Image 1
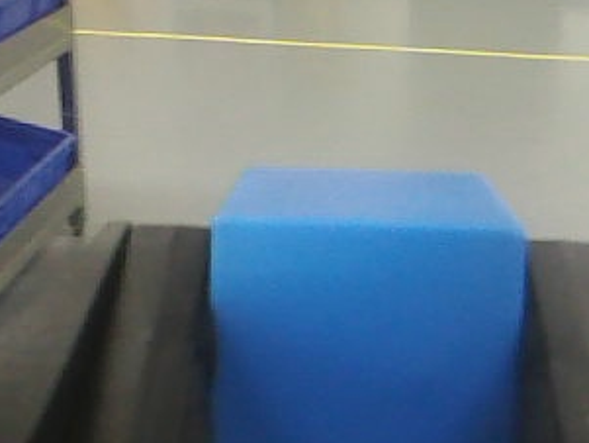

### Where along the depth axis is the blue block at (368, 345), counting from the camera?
Around 10 cm

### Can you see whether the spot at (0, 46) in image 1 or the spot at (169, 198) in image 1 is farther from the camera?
The spot at (169, 198) in image 1

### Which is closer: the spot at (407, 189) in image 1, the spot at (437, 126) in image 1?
The spot at (407, 189) in image 1

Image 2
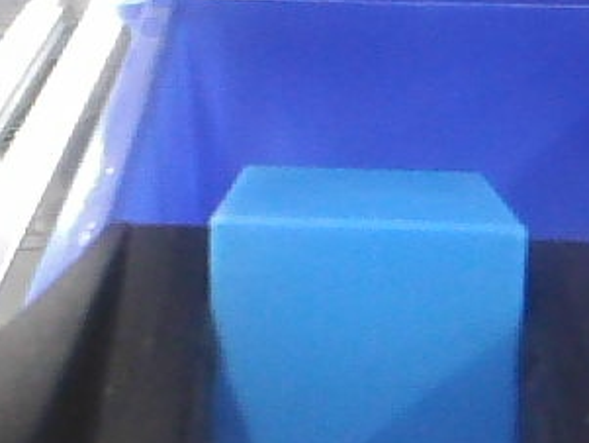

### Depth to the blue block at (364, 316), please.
Around 11 cm

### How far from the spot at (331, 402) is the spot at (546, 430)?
Around 3 cm

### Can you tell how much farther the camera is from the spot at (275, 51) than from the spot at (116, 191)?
Around 21 cm

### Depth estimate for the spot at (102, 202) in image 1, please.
Around 256 cm

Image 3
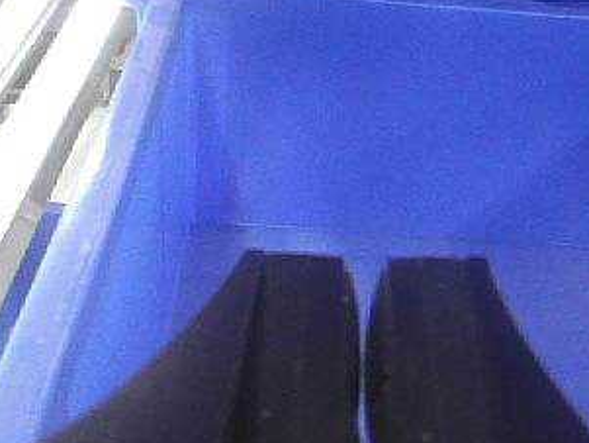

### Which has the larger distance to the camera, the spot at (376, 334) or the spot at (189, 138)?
The spot at (189, 138)

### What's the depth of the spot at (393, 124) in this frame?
Around 60 cm

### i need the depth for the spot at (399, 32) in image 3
Around 57 cm

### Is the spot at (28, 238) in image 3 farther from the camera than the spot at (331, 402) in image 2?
Yes

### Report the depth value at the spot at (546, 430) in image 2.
Around 9 cm

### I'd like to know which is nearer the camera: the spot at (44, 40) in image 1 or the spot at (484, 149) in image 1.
The spot at (44, 40) in image 1

